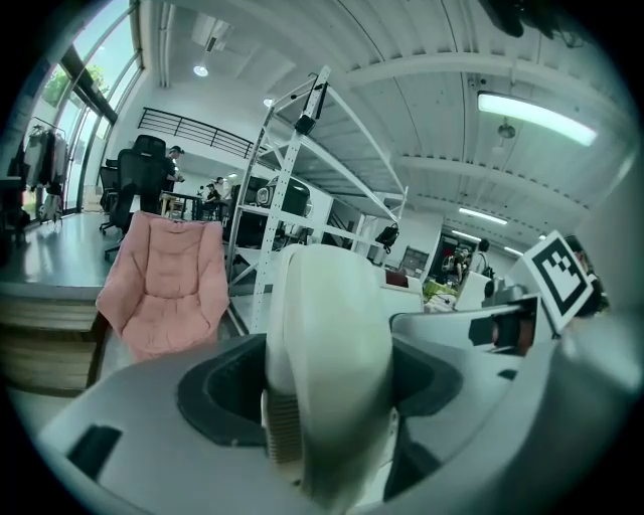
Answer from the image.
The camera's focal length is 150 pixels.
How much farther from the camera is pixel (438, 190) than pixel (395, 163), in metres?
=> 0.60
Compute the depth of pixel (185, 306) in camera coordinates. (Unit: metres)
=> 0.66
Range to pixel (230, 146), in metres?
=> 4.86
Which one is less deep in the scene, pixel (244, 198) or pixel (375, 123)?
=> pixel (244, 198)
Let me know the depth of pixel (321, 137). (Unit: metres)
=> 1.22
